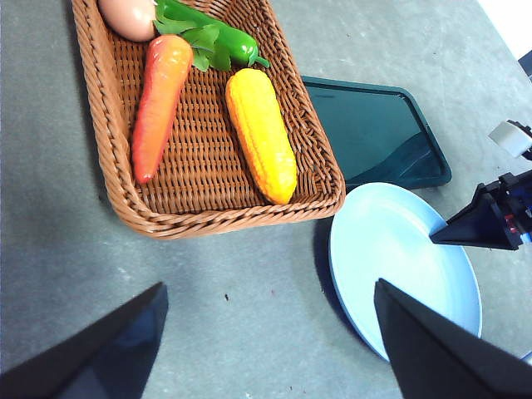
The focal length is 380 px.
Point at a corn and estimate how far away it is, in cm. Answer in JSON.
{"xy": [262, 135], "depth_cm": 33.3}
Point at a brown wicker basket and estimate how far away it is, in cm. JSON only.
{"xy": [100, 125], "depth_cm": 25.3}
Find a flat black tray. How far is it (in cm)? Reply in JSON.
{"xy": [374, 125], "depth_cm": 51.4}
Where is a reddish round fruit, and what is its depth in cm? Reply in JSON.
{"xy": [129, 15], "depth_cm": 33.8}
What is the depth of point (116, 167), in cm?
24.3
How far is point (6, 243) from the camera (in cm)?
25.3
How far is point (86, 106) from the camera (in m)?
0.33
